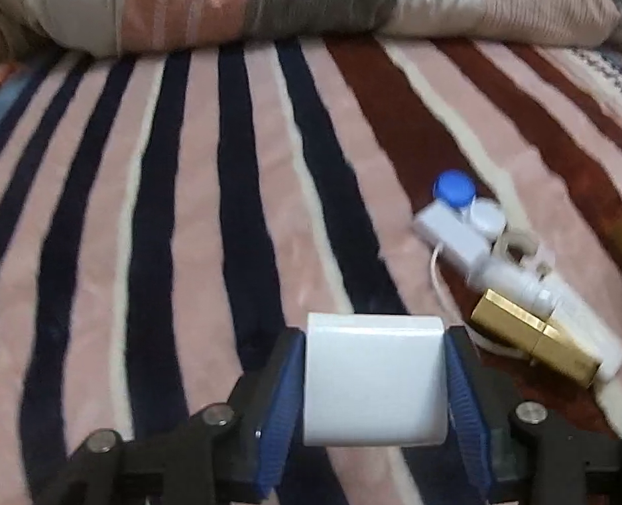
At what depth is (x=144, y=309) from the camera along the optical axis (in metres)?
0.235

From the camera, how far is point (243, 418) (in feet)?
0.265

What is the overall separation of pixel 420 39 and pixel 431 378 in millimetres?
546

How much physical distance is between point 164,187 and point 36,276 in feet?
0.400

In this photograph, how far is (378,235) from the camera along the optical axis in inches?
10.79

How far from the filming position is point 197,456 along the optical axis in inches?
2.72

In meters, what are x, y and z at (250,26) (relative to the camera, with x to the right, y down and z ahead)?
(-0.085, -0.278, 0.447)

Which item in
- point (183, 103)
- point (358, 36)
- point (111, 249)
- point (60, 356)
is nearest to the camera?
point (60, 356)

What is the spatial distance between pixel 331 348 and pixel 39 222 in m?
0.282

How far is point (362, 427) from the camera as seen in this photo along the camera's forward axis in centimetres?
10.0

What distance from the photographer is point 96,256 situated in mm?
257

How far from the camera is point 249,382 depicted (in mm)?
94

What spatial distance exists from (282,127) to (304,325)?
0.637 ft

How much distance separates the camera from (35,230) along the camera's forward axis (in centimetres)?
26.6

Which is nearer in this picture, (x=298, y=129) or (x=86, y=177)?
(x=86, y=177)

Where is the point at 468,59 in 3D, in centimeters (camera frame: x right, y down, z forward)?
(20.7, -26.3, 47.7)

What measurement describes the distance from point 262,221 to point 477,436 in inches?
8.86

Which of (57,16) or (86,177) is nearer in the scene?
(86,177)

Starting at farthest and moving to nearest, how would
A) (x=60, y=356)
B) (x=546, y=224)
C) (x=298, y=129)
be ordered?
1. (x=298, y=129)
2. (x=546, y=224)
3. (x=60, y=356)

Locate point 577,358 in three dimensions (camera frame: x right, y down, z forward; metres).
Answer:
(0.156, 0.066, 0.199)

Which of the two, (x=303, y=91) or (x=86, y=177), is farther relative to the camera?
(x=303, y=91)

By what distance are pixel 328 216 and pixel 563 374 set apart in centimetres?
19.0

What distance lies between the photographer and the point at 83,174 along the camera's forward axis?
307 mm
